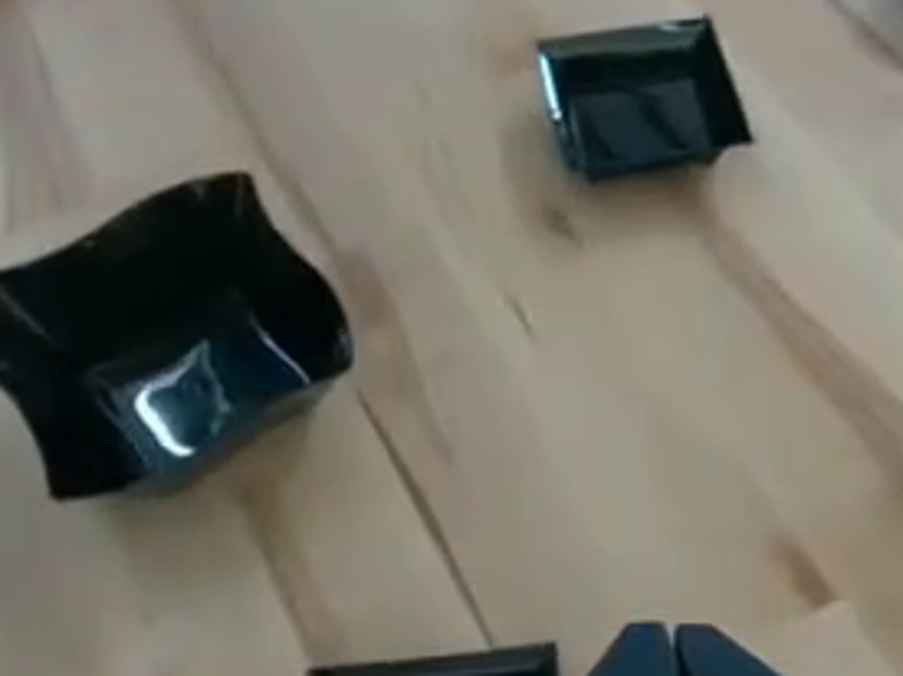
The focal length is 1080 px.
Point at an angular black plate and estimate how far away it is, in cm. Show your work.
Position in the image: (162, 339)
Edges: (22, 411), (310, 267)
Size in pixels = √((310 - 22)² + (411 - 267)²) = 322 px
Physical size ≈ 8.5 cm
Depth = focal length × physical size / size in pixels = 1080 × 8.5 / 322 = 28.5 cm
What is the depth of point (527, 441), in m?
0.31
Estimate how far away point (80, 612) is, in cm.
29.0
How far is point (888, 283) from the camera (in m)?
0.34
